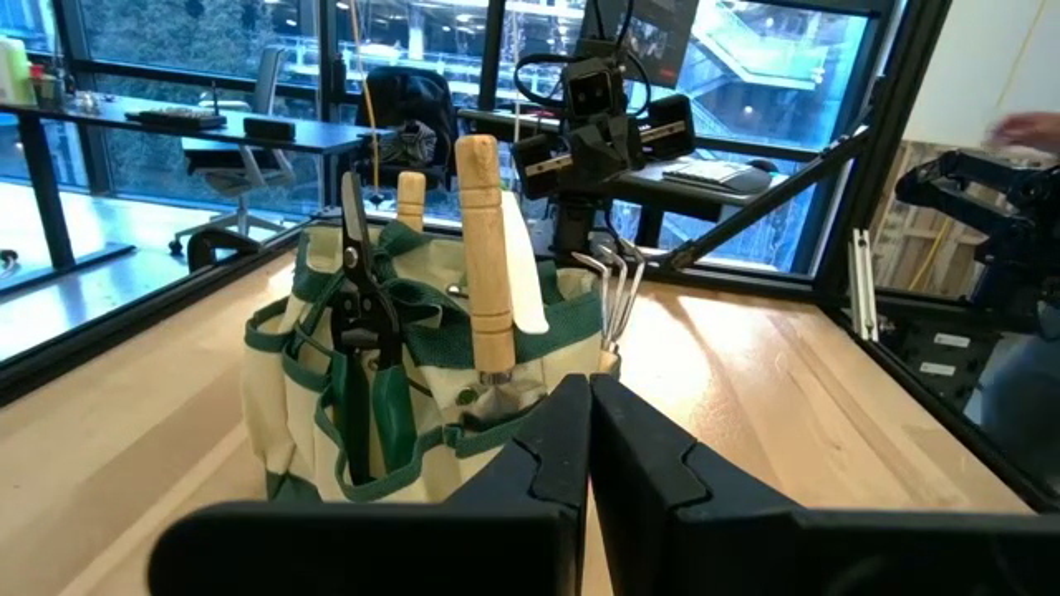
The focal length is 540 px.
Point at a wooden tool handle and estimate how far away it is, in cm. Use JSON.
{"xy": [476, 148], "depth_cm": 18.8}
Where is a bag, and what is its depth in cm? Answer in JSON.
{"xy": [391, 439], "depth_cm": 22.9}
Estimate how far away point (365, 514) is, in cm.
3.5
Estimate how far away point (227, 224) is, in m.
3.134
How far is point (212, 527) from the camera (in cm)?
3.5
